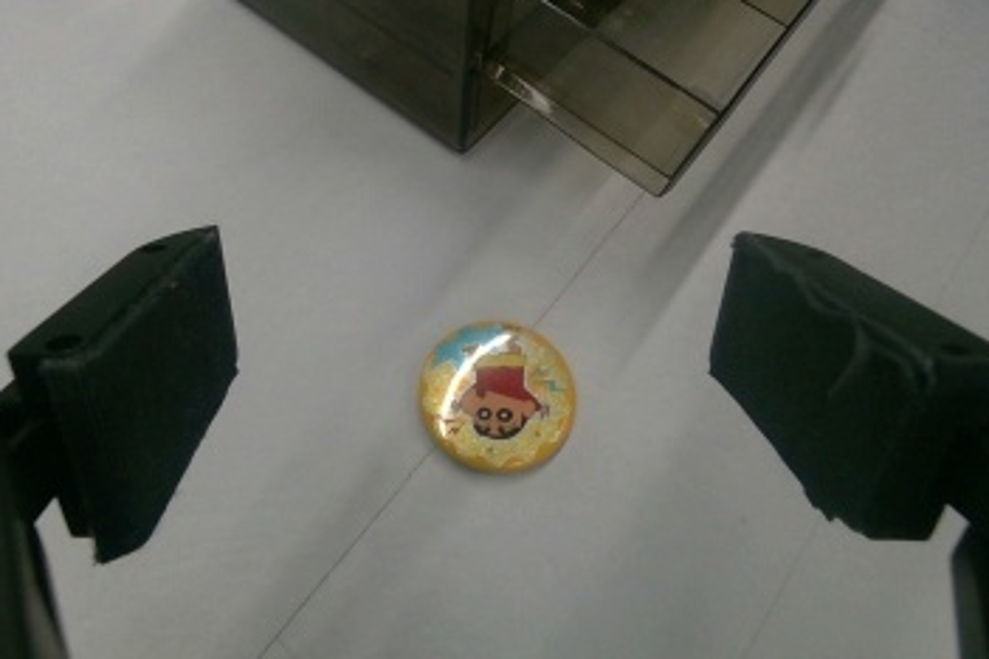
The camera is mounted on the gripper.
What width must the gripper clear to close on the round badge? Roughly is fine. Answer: 4 cm
